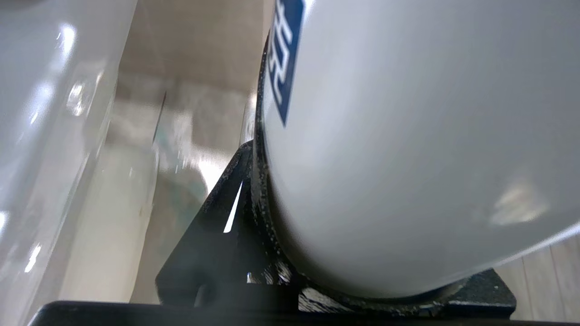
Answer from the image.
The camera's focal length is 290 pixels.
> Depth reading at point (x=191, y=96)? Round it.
0.62 m.
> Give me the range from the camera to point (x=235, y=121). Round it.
0.62 m.
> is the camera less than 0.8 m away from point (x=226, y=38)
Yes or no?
Yes.
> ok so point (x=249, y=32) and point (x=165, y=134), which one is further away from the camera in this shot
Point (x=165, y=134).
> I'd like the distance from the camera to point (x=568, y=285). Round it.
0.67 m.
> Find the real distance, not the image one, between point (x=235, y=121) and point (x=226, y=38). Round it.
0.19 m.
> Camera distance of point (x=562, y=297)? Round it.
0.66 m.
